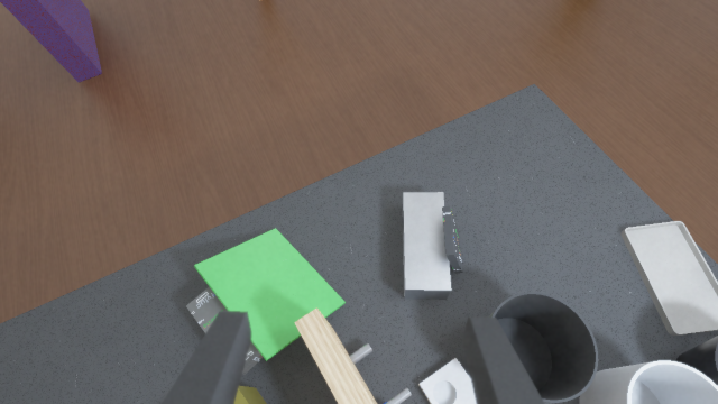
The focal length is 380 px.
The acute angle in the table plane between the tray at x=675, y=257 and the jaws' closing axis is 82°.
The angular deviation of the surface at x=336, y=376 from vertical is 90°.
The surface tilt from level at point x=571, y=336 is 88°.
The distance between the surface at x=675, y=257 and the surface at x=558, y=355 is 22 centimetres.
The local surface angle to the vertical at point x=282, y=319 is 61°.
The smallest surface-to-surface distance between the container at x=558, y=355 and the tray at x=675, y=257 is 14 centimetres.
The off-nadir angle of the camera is 28°.
